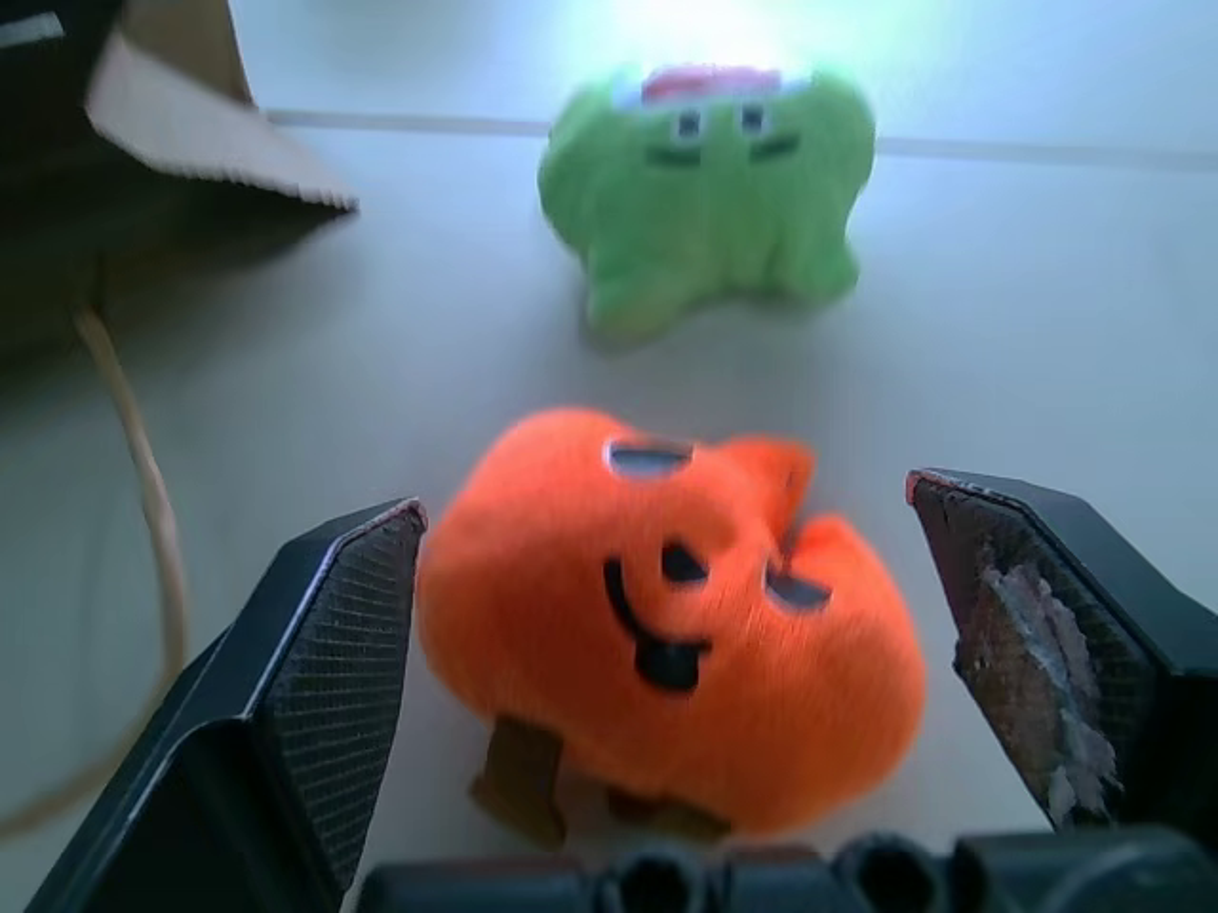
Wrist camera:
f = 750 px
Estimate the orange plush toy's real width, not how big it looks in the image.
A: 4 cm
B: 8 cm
B
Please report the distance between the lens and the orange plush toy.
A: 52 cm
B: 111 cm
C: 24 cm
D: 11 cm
D
